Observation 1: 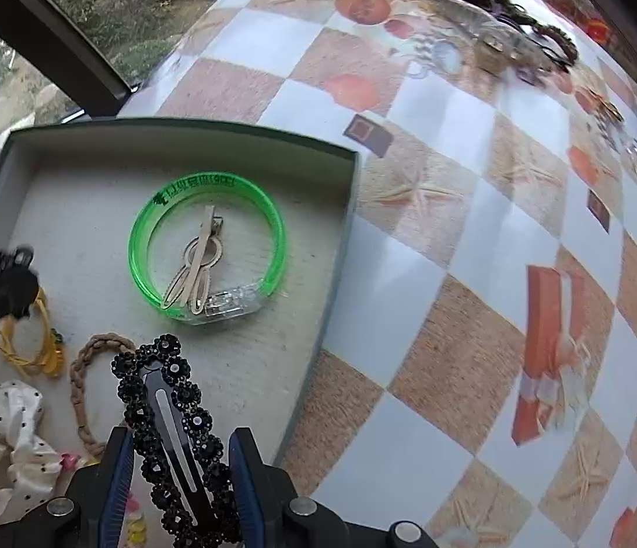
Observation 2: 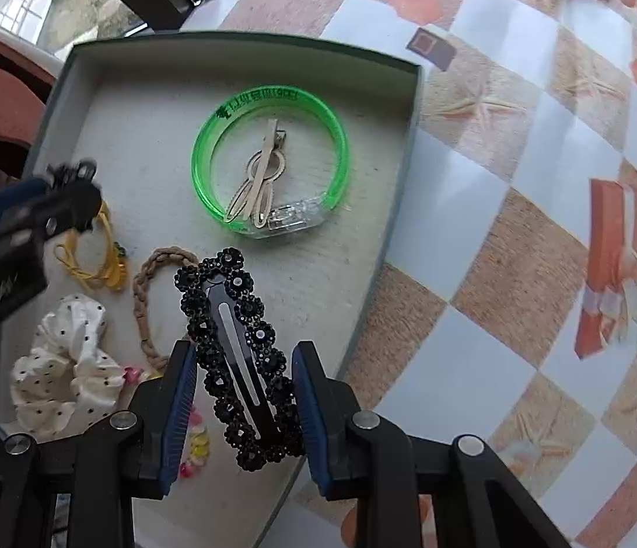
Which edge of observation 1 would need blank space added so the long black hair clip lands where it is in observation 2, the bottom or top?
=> Bottom
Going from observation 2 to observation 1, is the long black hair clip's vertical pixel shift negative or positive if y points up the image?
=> Negative
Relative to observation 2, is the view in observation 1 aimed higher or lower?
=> Higher
